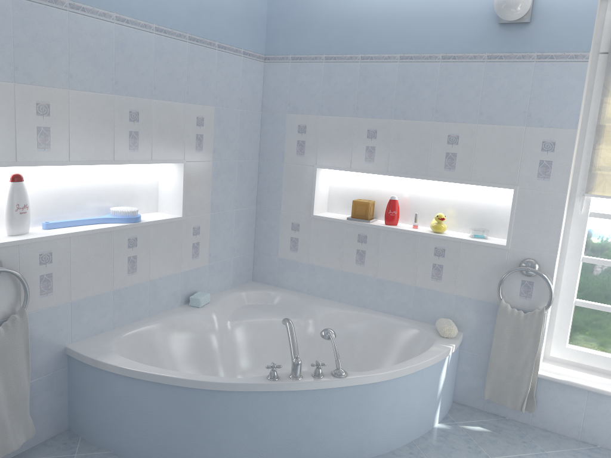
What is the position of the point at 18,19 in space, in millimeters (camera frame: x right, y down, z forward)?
(-1163, -849, 2141)

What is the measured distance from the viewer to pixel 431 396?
2832 mm

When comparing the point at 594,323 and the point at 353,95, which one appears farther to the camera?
the point at 353,95

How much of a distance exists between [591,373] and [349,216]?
1.72m

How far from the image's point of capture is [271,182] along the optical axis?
3712 mm

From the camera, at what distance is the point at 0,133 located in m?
2.15

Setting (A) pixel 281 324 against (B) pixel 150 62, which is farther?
(A) pixel 281 324

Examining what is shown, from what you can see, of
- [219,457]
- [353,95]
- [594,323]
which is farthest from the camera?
[353,95]

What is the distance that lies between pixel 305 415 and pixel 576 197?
1894 millimetres

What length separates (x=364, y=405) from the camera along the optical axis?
8.29 feet

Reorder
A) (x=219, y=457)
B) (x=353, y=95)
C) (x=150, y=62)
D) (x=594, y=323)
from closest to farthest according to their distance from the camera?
1. (x=219, y=457)
2. (x=150, y=62)
3. (x=594, y=323)
4. (x=353, y=95)

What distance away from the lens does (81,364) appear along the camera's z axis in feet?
8.31

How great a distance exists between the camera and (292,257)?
370 centimetres

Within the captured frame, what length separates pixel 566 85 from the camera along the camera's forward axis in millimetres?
2725

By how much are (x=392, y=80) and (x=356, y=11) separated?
493mm

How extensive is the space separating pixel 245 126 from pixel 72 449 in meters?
2.14

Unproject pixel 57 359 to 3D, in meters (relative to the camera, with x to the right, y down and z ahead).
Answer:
(-1.19, 0.63, 2.55)

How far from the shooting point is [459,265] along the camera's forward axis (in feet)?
10.2

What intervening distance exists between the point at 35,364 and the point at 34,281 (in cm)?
40

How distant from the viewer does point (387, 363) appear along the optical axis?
3.24 m

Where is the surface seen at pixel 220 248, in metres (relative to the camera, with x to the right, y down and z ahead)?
(-0.56, 0.13, 3.51)

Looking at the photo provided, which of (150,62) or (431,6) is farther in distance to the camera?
(431,6)

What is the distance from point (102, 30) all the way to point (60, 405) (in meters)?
1.83
